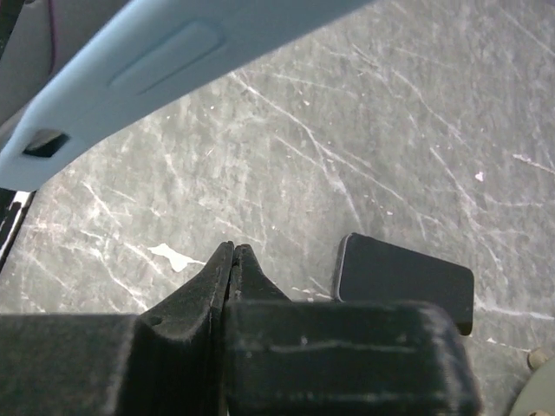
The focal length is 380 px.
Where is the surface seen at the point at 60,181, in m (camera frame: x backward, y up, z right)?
(-0.304, 0.022, -0.184)

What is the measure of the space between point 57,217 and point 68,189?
0.082 ft

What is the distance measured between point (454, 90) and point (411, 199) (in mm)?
167

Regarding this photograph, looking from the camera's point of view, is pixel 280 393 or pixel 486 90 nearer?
pixel 280 393

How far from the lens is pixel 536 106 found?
515 mm

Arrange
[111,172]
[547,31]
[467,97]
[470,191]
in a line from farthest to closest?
[547,31]
[467,97]
[470,191]
[111,172]

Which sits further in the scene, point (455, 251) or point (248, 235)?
point (455, 251)

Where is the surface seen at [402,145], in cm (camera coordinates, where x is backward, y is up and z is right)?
(-42.8, 7.0, 13.8)

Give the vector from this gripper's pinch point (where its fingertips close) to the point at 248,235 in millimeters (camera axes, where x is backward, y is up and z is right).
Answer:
(-196, -7, -11)

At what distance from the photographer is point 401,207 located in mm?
406

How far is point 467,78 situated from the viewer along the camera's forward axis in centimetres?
48.8

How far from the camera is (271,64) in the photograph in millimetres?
402

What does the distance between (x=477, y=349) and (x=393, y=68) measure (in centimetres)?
32.1

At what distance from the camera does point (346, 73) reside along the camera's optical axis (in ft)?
1.41

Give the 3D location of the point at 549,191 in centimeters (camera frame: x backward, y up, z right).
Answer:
(-47.9, 2.0, 33.0)

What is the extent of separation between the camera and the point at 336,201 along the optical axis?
38.3 cm

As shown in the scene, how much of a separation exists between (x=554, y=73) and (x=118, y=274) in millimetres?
617

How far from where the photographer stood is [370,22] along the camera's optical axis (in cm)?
46.2

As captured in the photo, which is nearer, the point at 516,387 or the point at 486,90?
the point at 516,387

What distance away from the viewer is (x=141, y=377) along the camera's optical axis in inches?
1.42

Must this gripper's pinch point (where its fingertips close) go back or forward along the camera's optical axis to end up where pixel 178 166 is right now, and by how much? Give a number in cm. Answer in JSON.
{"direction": "forward", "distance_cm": 19.2}

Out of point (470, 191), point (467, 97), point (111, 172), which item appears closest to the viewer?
point (111, 172)

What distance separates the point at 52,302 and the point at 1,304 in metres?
0.04

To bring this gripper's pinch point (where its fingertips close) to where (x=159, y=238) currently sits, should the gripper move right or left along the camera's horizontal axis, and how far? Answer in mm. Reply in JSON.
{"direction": "left", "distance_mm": 86}

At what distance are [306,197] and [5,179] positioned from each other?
0.30 meters

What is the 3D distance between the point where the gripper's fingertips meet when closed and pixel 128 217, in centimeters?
20.1

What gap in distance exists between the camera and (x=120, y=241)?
308mm
